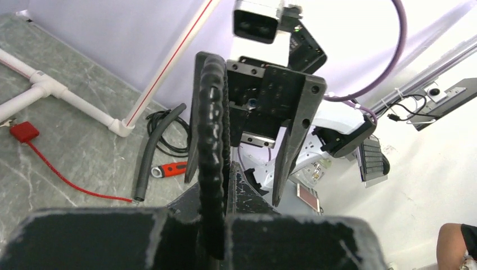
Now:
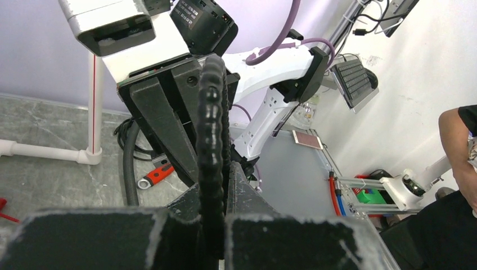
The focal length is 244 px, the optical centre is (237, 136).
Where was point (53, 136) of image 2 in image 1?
[96, 98]
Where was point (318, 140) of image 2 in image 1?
[317, 202]
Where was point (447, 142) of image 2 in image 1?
[443, 250]
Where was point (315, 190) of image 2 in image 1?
hidden
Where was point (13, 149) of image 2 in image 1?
[62, 94]
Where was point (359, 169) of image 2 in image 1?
hidden
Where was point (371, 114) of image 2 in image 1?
[370, 199]
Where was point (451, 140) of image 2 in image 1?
[448, 251]
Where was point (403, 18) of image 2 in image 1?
[435, 119]
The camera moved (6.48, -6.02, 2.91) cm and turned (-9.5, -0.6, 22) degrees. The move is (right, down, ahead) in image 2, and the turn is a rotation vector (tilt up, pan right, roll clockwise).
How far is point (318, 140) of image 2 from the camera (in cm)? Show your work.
Same point in image 1: (317, 202)
Lens distortion: small
Corrected for the turn = (317, 202) rotated by (9.5, 0.6, -22) degrees = (329, 127)
Shift in y = 127 − 140 = -13 px
Pixels from centre = 127 − 136 = -9 px
Depth = (focal length × move down − pixels from centre × move ahead) / shift = (244 × (-6.02) − (-9) × 2.91) / (-13) = (-1468.88 − (-26.19)) / (-13) = -1442.69 / (-13) = 111.0 cm
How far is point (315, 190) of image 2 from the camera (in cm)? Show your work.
Same point in image 1: hidden, so can't triangulate
Estimated depth ≈ 87.4 cm
